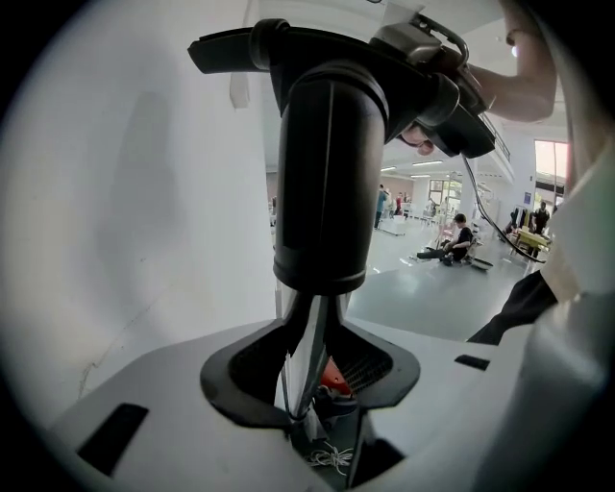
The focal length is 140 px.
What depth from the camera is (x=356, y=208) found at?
0.211 feet

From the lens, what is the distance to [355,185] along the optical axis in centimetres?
6.2

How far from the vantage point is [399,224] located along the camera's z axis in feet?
13.774
